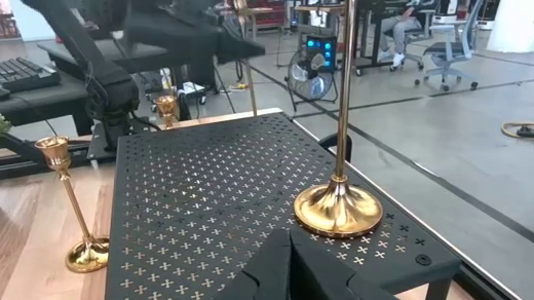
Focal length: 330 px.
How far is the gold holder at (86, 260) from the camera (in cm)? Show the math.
Actual size ~ 16.8 cm
Opposite edges: (57, 137), (92, 270)
Size in the image = sqrt((92 - 57)**2 + (270 - 137)**2) = 138 px
Depth = focal length * actual size / size in the image = 330 * 16.8 / 138 = 40.2 cm
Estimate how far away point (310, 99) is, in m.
3.509
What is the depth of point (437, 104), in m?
3.289
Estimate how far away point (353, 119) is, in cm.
303.8
